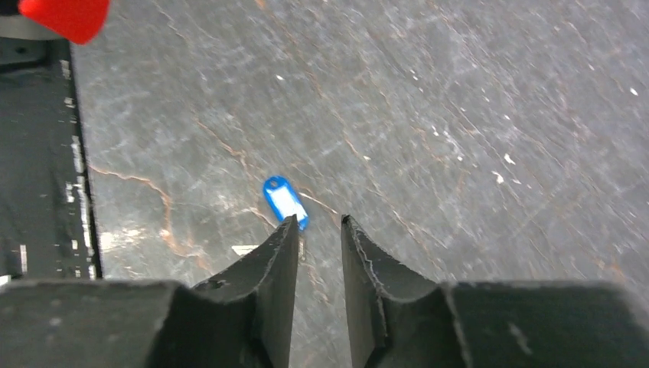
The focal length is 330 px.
> The gripper tips — how far from the blue key? Round it. Reply in plain English.
About 11 cm from the blue key.
